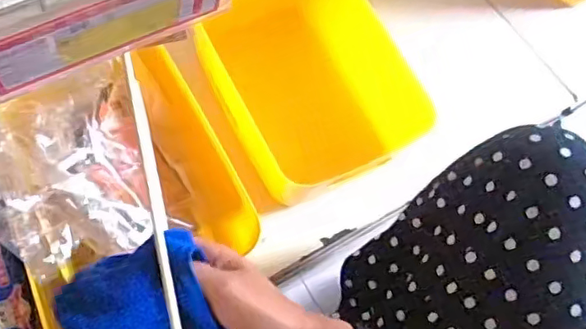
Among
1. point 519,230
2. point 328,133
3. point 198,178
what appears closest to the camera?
point 519,230

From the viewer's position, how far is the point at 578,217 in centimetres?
40.9

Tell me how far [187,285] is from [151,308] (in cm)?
2.6

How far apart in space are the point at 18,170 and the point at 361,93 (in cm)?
43.0

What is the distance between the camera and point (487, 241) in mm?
421

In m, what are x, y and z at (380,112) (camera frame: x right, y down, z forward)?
(0.108, -0.067, 0.743)

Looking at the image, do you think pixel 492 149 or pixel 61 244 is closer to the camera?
pixel 492 149

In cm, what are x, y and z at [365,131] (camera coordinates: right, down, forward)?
(9.6, -4.6, 79.6)

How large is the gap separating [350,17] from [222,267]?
449 millimetres

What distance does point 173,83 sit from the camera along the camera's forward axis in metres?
0.643

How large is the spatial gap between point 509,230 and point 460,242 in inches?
1.46

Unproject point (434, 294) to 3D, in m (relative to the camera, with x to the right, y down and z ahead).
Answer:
(0.104, 0.098, 0.445)

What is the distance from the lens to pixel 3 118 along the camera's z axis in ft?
1.742

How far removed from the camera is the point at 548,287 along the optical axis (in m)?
0.408

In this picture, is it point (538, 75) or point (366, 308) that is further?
point (538, 75)

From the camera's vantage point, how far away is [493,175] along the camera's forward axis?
1.426 feet

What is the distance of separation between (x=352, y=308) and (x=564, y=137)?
0.232 metres

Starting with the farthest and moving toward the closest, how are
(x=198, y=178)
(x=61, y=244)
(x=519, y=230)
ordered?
(x=198, y=178)
(x=61, y=244)
(x=519, y=230)

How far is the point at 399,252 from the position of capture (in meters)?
0.494

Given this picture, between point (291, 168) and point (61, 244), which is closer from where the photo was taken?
point (61, 244)

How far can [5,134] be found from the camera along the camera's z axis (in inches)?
21.44

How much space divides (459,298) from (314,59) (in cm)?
45.6

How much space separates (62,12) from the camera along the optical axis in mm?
171
